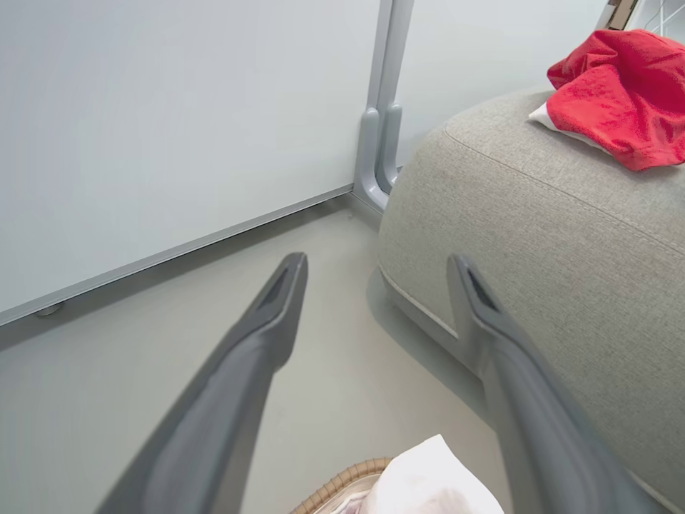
Point 3,24 is how far from the camera? About 290 millimetres from the camera.
Tell me how far into the scene point 432,310 sits, measured from the camera. Depth: 439 millimetres.
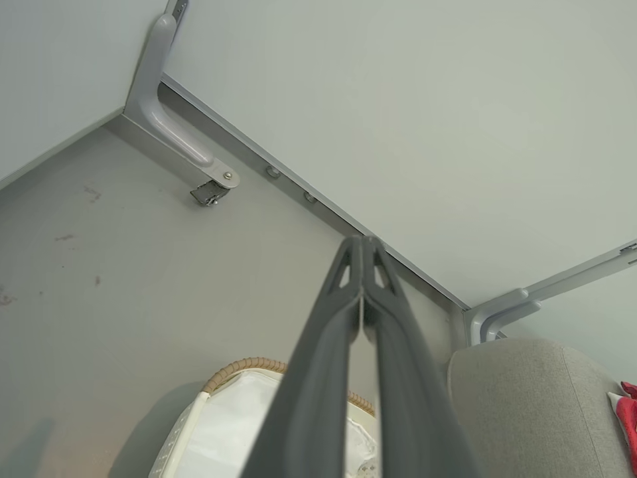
Point 581,253 is how far from the camera? About 669 millimetres from the camera.
Tell me how far into the scene point 446,143 sits, measured from the camera. Depth: 569 millimetres.
